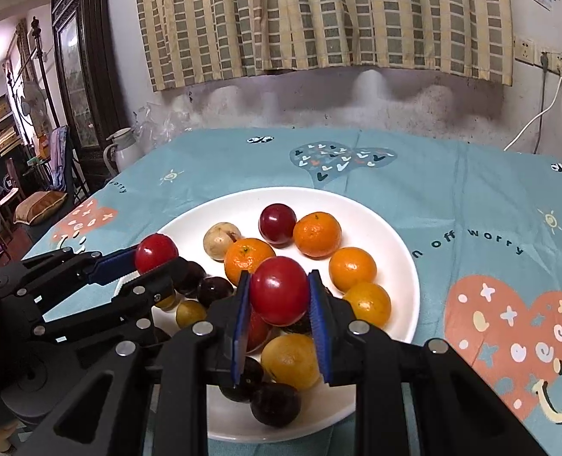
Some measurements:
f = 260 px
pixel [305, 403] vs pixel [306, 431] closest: Pixel [306, 431].
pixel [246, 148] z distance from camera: 473 mm.
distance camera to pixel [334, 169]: 347 mm.
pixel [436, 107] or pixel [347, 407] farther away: Pixel [436, 107].
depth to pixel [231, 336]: 76 mm.
